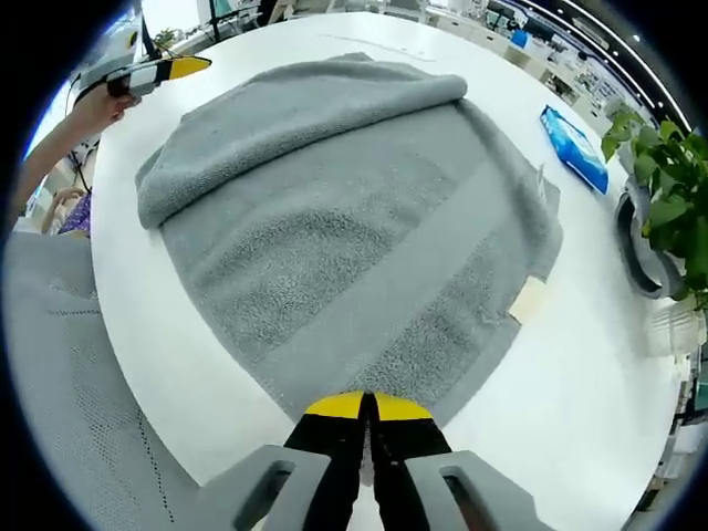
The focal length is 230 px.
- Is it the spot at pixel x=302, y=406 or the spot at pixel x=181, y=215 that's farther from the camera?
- It's the spot at pixel x=181, y=215.
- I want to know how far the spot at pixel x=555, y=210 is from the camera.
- I'd estimate 7.0 inches.
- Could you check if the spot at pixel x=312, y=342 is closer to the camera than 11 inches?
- Yes.
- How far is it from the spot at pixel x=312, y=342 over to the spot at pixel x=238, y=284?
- Roughly 2.3 inches in a straight line.
